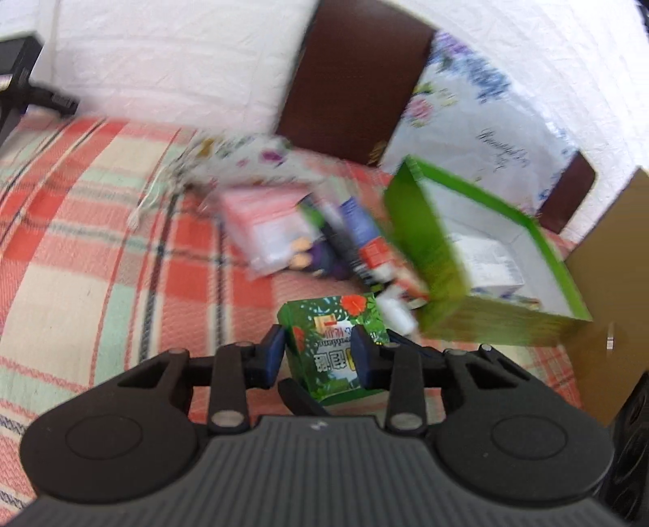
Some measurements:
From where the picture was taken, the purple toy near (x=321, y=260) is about 9 inches away.
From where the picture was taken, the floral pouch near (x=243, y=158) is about 10 inches away.
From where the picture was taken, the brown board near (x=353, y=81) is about 14 inches away.
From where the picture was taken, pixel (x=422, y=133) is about 17 inches away.
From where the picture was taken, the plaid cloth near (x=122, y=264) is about 7 inches away.
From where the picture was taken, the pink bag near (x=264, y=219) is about 9 inches away.
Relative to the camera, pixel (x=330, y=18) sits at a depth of 11 inches.
